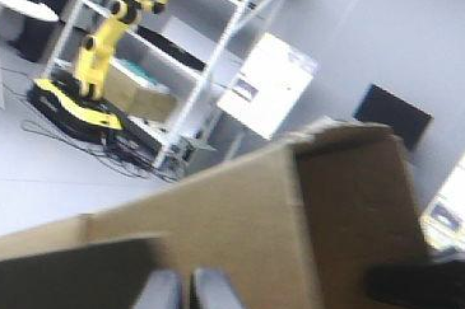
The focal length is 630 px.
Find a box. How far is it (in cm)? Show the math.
Position in the image: (145, 99)
Endpoints: (106, 78), (169, 114)
Span in pixels = √((169 − 106)² + (114 − 78)²) = 73 px
True span ≈ 59.5 cm
Distance from the camera = focal length × true span / span in pixels = 630 × 59.5 / 73 = 513.5 cm
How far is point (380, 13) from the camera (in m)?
4.349
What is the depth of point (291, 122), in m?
4.529
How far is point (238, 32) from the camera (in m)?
4.840
